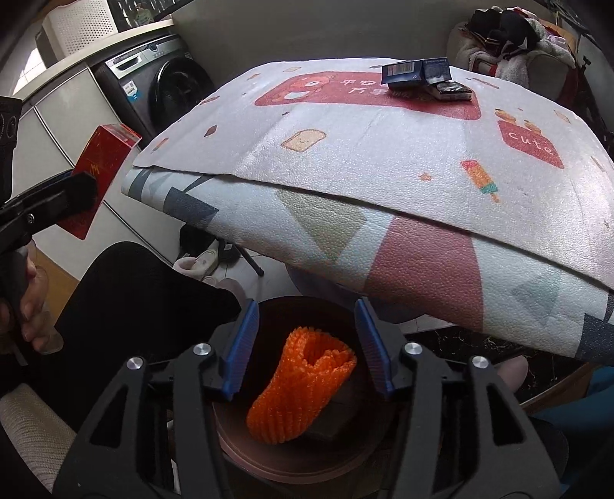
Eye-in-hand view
please estimate depth for the spot at x=420, y=91
[centimeters] -> roughly 27.0 cm
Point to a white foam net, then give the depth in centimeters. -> I don't see the white foam net anywhere in the frame.
Please determine how far apart the spot at x=347, y=139 and the washing machine seen at x=161, y=88 are. [centimeters] -> roughly 90.3 cm
